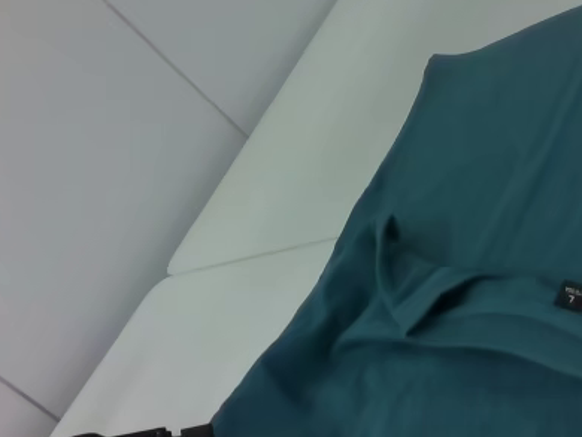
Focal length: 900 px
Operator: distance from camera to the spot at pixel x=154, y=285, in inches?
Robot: 40.0 in
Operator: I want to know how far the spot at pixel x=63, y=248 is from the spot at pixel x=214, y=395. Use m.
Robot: 0.340 m
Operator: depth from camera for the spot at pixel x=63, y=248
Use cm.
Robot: 96.0 cm
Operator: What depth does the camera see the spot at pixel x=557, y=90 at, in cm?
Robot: 60.4 cm
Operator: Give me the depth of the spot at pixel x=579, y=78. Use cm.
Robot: 59.1 cm
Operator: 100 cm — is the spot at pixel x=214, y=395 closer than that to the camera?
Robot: yes
